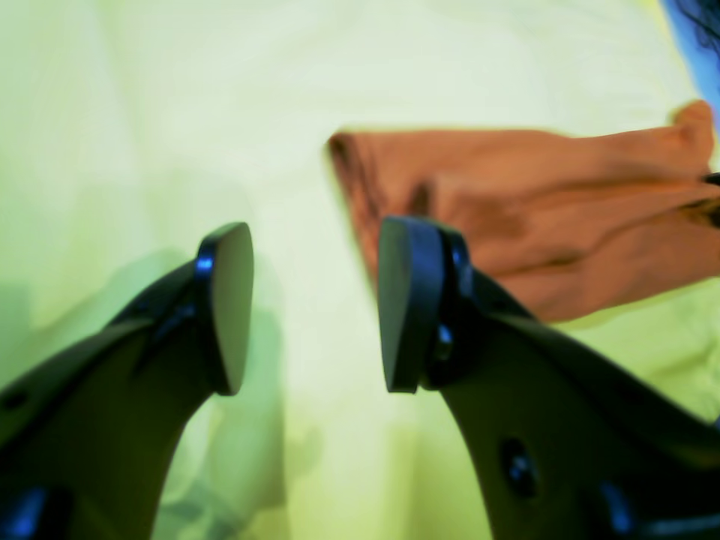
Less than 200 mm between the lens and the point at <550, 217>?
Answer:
No.
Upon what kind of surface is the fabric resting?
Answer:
A pale, yellowish-green surface
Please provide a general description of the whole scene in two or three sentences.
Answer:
Two black gripper fingers extend from the bottom of the view over a pale, yellowish-green surface. A reddish-brown piece of fabric lies folded and rumpled on the right, and a blue area is visible in the upper right corner. The image is somewhat blurry, and soft shadows fall on the left side.
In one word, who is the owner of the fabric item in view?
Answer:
Unknown
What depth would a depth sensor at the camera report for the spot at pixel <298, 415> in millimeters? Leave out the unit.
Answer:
186
